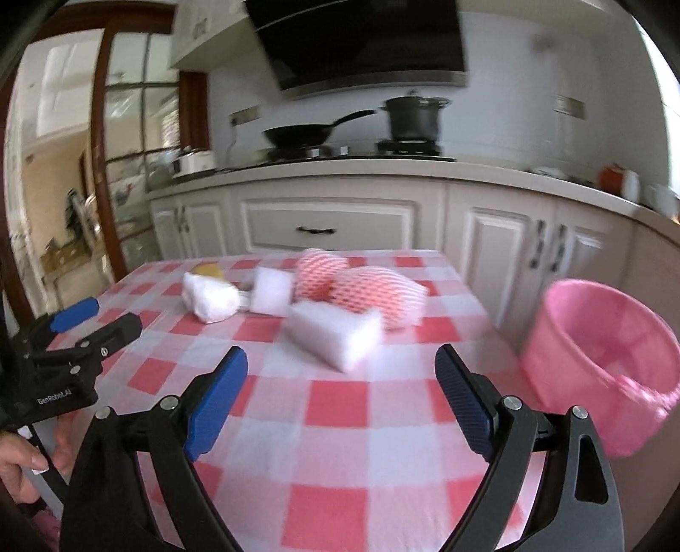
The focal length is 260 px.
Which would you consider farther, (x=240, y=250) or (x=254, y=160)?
(x=254, y=160)

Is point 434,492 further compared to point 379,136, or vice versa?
point 379,136

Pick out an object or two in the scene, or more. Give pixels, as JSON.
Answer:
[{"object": "pink liner", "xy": [603, 361]}]

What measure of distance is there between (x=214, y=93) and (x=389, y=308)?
1939mm

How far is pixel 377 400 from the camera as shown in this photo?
8.87 inches

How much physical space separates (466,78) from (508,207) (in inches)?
27.43

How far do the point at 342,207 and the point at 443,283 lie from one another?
402 mm

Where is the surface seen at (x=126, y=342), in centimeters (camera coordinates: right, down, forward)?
(-14.3, 4.1, 12.6)

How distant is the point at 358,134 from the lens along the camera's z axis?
113.6cm

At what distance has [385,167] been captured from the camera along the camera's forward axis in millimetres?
601

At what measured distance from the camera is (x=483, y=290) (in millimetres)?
650

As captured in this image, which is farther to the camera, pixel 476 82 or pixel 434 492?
pixel 476 82

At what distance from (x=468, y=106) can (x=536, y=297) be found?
857 mm

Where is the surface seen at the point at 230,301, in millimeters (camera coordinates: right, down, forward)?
(-154, 29, 338)

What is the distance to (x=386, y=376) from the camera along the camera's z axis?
0.25 m

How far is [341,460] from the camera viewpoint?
17.0 cm

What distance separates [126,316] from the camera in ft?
0.42

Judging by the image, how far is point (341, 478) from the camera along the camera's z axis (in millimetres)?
155
